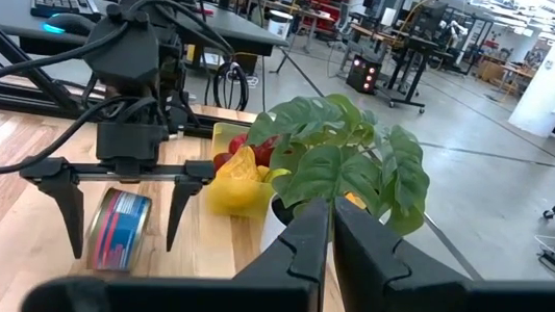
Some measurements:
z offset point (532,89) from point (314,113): 468.7 centimetres
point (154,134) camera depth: 34.2 centimetres
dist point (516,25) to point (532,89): 120.5 centimetres
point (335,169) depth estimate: 31.9 centimetres
